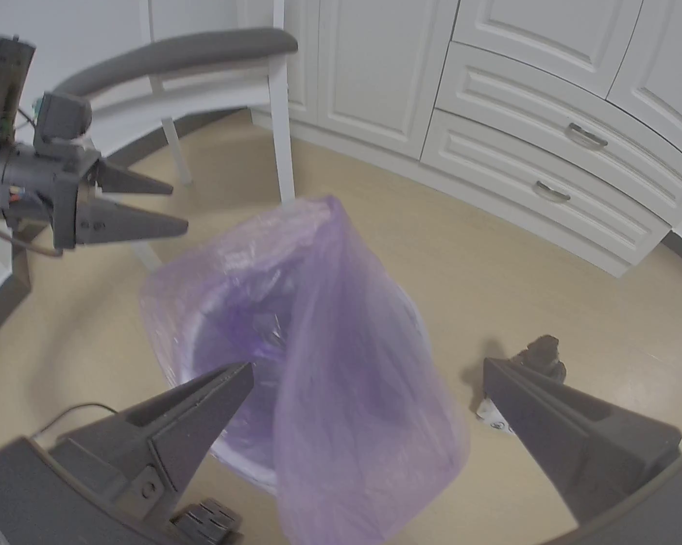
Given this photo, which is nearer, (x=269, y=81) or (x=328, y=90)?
(x=269, y=81)

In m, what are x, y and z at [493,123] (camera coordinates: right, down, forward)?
(0.388, -0.374, 0.502)

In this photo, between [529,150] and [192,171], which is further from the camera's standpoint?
[192,171]

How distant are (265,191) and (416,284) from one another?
511mm

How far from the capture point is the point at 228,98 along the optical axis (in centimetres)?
28.2

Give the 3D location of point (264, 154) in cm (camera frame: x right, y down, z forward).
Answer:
(-28.9, -43.1, 85.3)

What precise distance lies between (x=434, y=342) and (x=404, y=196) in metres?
0.458

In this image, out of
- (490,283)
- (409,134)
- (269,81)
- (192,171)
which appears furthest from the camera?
(192,171)

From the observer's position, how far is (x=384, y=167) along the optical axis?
2.677 feet

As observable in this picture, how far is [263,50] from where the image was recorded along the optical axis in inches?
8.94

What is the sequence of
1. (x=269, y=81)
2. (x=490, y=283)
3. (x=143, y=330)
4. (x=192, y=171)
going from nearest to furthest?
(x=269, y=81), (x=143, y=330), (x=490, y=283), (x=192, y=171)

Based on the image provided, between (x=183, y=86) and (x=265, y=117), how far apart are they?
801 mm

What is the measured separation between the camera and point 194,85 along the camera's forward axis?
25.5cm

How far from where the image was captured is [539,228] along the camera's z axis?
0.633 metres

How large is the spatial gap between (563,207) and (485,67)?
0.443 meters

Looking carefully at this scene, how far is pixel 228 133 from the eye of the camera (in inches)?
37.52

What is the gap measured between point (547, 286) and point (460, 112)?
0.522 metres

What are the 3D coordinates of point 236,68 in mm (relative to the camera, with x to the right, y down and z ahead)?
(-140, -251, 244)

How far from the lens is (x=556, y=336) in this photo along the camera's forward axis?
18.33 inches

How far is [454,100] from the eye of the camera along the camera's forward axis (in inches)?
20.35

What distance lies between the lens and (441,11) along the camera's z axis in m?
0.367

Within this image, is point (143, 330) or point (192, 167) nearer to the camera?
point (143, 330)

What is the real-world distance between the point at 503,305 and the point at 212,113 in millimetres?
1392
